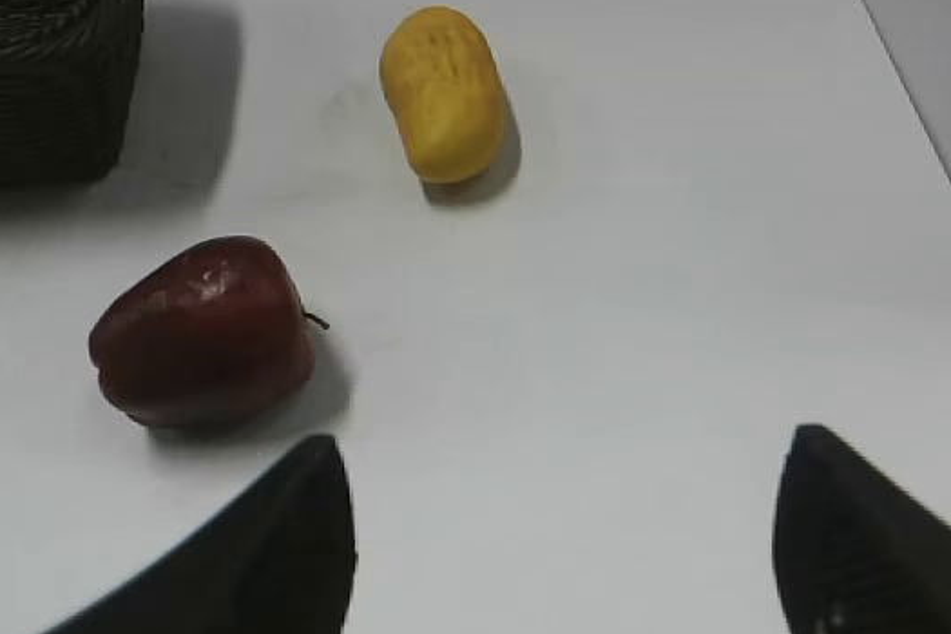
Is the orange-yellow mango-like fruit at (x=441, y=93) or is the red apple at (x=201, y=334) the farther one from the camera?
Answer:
The orange-yellow mango-like fruit
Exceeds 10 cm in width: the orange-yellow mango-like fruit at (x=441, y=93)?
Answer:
No
